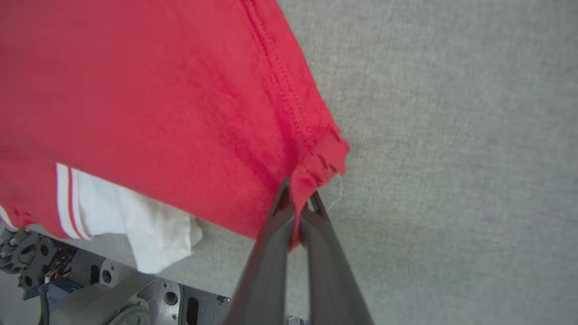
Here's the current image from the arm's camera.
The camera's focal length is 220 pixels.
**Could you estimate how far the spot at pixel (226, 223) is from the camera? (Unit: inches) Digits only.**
5.1

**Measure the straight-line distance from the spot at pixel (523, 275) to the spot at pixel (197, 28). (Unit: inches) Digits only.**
8.5

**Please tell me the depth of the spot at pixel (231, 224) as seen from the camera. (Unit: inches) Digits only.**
5.1

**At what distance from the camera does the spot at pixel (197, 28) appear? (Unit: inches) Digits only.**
4.4

